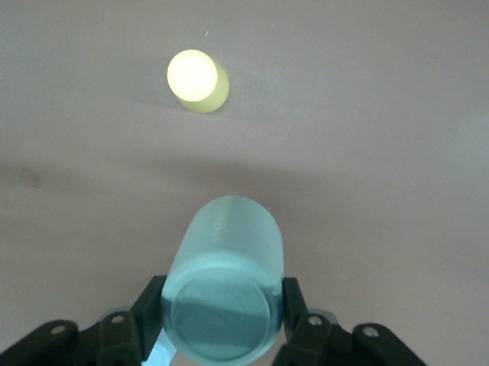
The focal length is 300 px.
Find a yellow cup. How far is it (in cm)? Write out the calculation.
Position in the image: (197, 79)
Endpoints: (179, 99), (216, 62)
Span in the image = sqrt((216 - 179)^2 + (99 - 62)^2) = 52 px
Real span ≈ 5.9 cm
Distance = focal length * real span / span in the image = 300 * 5.9 / 52 = 34.0 cm
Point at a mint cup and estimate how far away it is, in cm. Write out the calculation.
Position in the image: (221, 293)
Endpoints: (166, 280), (281, 280)
Span in the image = 281 - 166 = 115 px
Real span ≈ 5.1 cm
Distance = focal length * real span / span in the image = 300 * 5.1 / 115 = 13.3 cm
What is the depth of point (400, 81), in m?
0.407
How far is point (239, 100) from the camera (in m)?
0.411
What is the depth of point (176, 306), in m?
0.128
